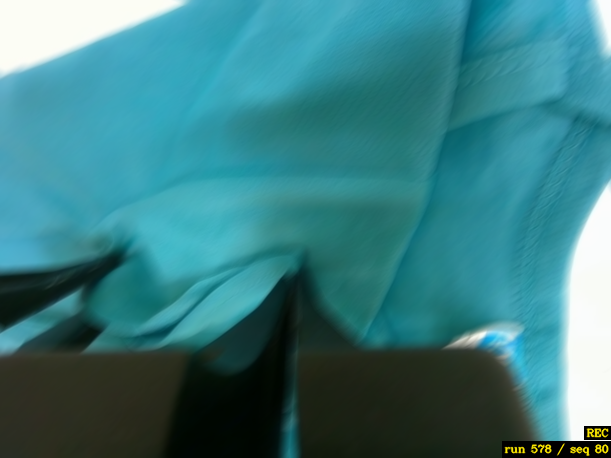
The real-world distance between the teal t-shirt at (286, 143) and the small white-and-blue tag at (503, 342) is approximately 98 millimetres.
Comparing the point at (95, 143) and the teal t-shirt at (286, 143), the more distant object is the point at (95, 143).
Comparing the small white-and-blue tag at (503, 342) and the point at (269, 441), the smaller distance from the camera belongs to the point at (269, 441).
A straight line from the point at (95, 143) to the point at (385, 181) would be 127 millimetres long.
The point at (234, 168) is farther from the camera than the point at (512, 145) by 32 millimetres.
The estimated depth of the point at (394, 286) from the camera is 138 millimetres.
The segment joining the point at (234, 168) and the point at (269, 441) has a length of 94 millimetres.
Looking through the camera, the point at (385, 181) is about 117 millimetres away.
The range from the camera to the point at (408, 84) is 102 millimetres.
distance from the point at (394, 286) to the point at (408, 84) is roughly 71 millimetres
